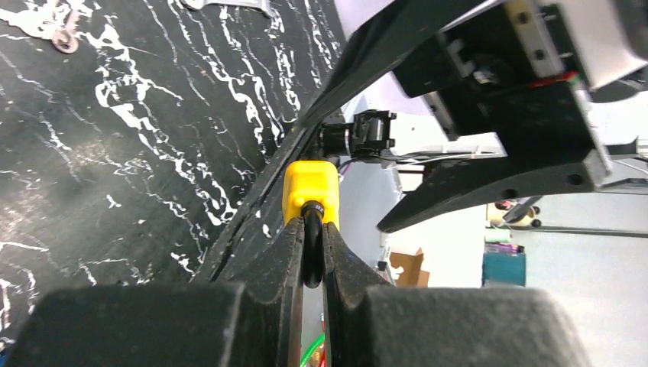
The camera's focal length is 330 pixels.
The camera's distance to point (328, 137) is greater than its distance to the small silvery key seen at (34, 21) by 37.2cm.
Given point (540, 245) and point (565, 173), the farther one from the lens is point (540, 245).
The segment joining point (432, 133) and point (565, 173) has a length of 37.3cm.
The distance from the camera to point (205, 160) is 40.0cm.
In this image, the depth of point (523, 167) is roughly 18.4cm.
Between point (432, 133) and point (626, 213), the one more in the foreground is point (432, 133).
